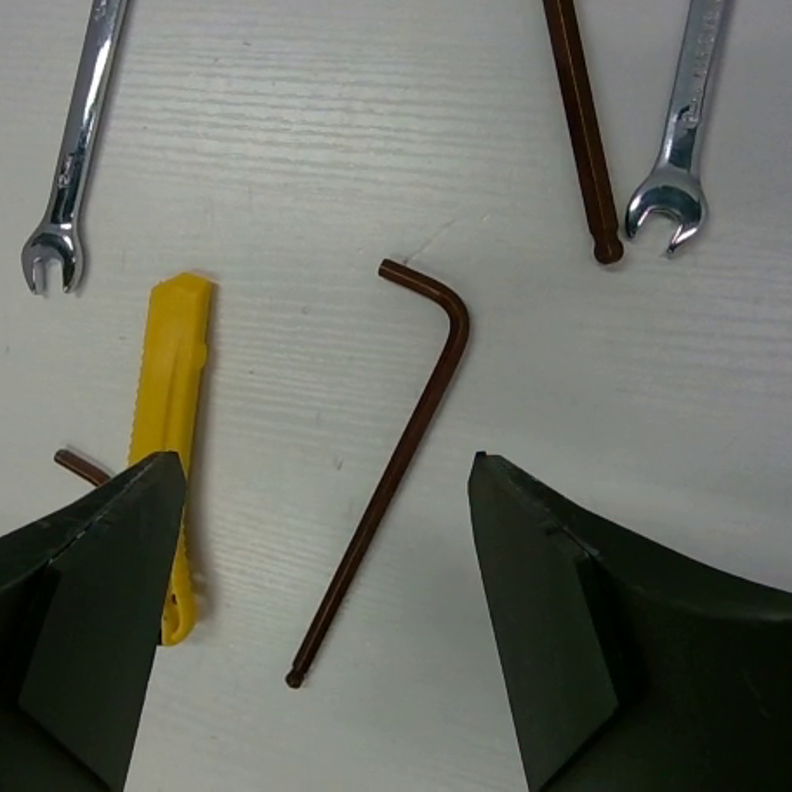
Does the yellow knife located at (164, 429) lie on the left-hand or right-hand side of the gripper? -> Left, no doubt.
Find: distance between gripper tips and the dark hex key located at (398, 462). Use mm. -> roughly 69 mm
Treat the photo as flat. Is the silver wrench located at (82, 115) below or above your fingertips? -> In the photo, the silver wrench located at (82, 115) is above the fingertips.
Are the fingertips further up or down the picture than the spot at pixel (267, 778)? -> In the picture, the fingertips appear further up.
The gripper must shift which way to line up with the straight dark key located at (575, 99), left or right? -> The straight dark key located at (575, 99)? right.
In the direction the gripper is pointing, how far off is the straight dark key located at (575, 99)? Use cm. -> Looks like 9.9 cm.
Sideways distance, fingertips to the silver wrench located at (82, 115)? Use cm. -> My estimate is 8.5 cm to the left.
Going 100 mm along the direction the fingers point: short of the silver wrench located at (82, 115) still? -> Yes
